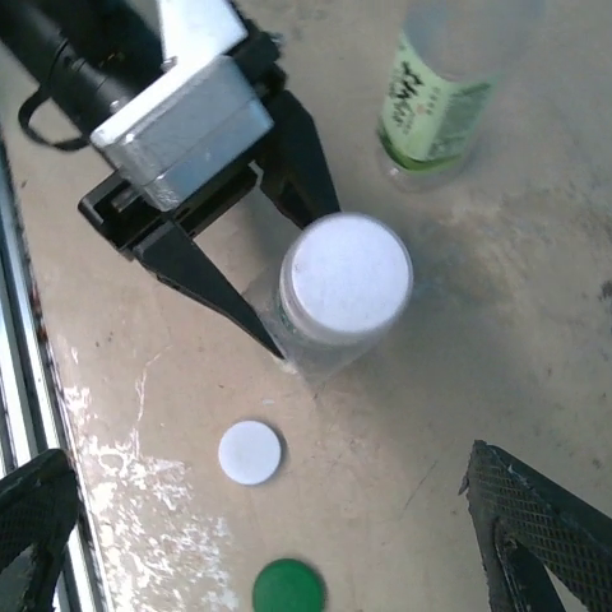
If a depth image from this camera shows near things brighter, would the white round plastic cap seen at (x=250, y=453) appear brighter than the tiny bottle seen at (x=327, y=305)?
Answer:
No
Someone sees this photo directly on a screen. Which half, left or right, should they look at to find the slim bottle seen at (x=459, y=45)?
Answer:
Right
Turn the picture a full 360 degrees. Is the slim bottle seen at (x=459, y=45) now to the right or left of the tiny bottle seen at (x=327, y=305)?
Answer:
Right
